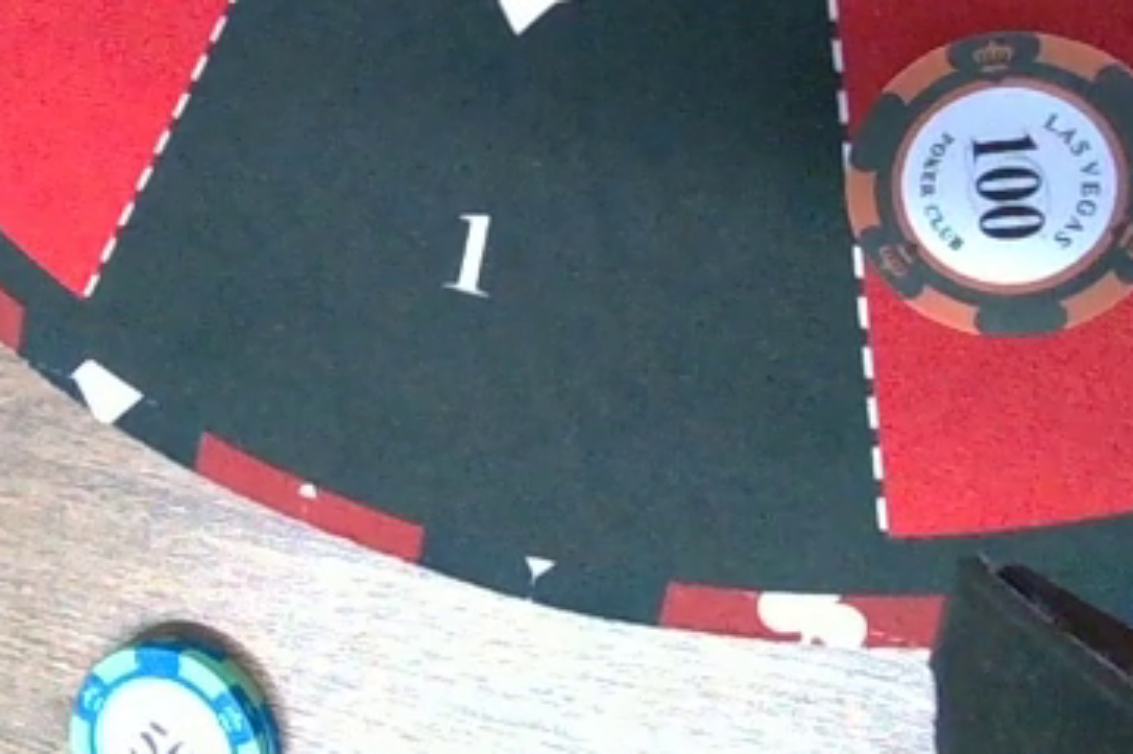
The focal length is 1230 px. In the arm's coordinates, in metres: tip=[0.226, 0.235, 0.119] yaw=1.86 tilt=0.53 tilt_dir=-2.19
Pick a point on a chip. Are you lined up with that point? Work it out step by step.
Chip: at (1015, 161)
Spot straight below the gripper: (666, 405)
Error right in the picture ≈ 0.048 m
Error up in the picture ≈ 0.038 m
Picture right, in the arm's axes = (cos(yaw), sin(yaw)) = (cos(1.86), sin(1.86)) = (-0.285, 0.958)
Picture up, in the arm's axes = (-sin(yaw), cos(yaw)) = (-0.958, -0.285)
Move = error right × picture right + error up × picture up = 0.048 × (-0.285, 0.958) + 0.038 × (-0.958, -0.285) = (-0.050, 0.035) m
Goal = tip + move = (0.226, 0.235) + (-0.050, 0.035) = (0.176, 0.270) m
Length of the move = √((-0.050)² + 0.035²) = 0.061 m
Lined up (within 0.02 m)? 0.061 ≥ 0.02, so no
